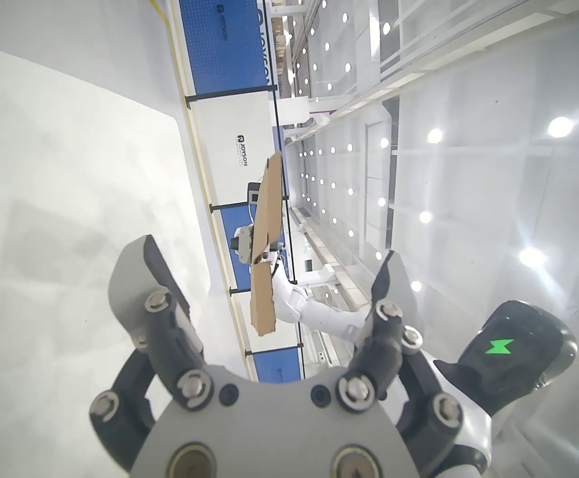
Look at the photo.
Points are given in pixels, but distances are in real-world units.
1. Point (362, 84) is how far from point (377, 167)?
around 1.96 m
2. Need depth of point (466, 167) from the camera.
around 3.58 m
3. What's the depth of point (202, 77) in this frame?
around 2.66 m
